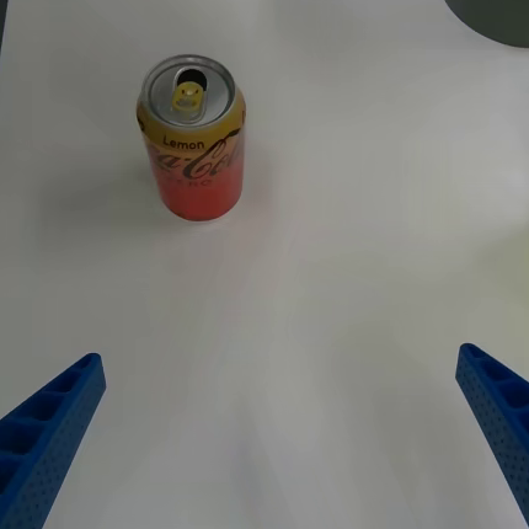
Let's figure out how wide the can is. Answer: 5.9 centimeters
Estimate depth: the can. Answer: 27.4 centimeters
